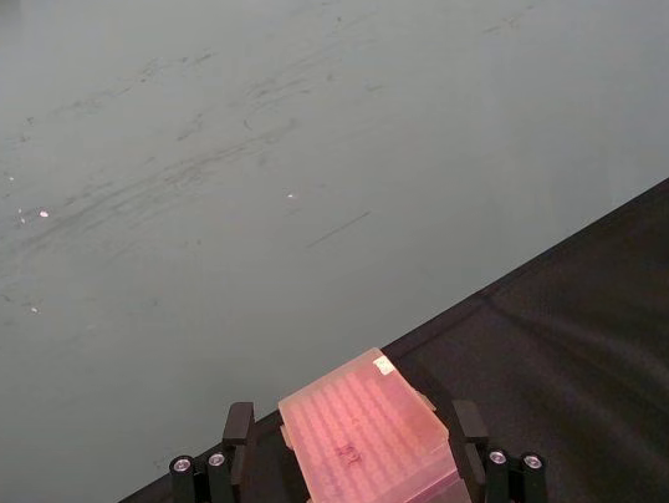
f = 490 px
* **the spot at pixel x=105, y=340 vs the pink box at x=369, y=443 nearer camera:** pink box at x=369, y=443
* **sensor-to-spot at pixel x=260, y=306 distance (cm):** 77.0
* **camera range to the spot at pixel x=173, y=72 (cm):** 63.9
* **the pink box at x=369, y=443 distance from the spot at pixel x=432, y=489 (cm):** 4.0
* **camera-to-spot at pixel x=342, y=193 distance (cm):** 76.9
